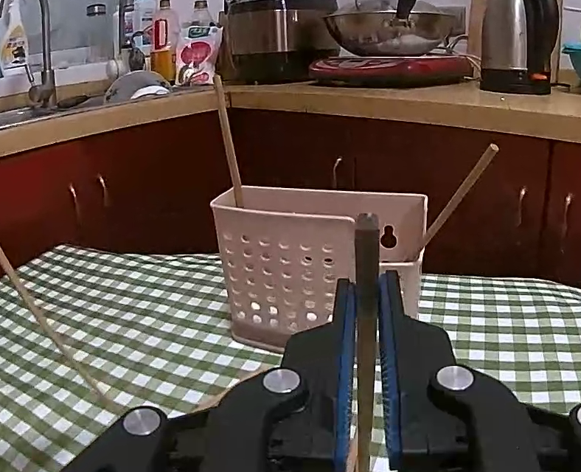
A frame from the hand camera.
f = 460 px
Give me the difference in range between point <484, 97> and point <62, 304>, the first being farther. Measure in inches.
=> about 7 inches
Is point <276, 457> less than 6 inches from the camera? True or false?
=> true
If I'm looking through this camera, how far away is point <65, 327> (inches)?
=> about 19 inches
Looking at this photo, what's the depth of point <439, 401> (inches)?
=> about 3 inches
What's the range from the camera to point <325, 82> (inches)?
=> about 39 inches
In this image, is point <237, 75> over 30 inches away from the camera? True or false?
=> true
